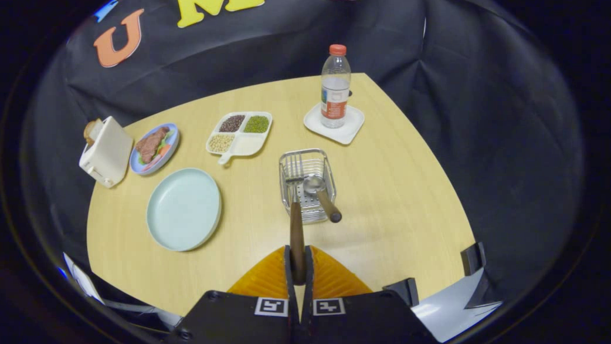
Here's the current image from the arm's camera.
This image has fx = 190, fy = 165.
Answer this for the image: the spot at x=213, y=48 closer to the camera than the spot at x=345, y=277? no
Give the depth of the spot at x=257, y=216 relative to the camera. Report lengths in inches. approximately 13.3 inches
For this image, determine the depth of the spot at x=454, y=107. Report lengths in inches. approximately 22.2 inches
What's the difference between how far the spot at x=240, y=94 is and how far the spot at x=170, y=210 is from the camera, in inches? approximately 10.0 inches
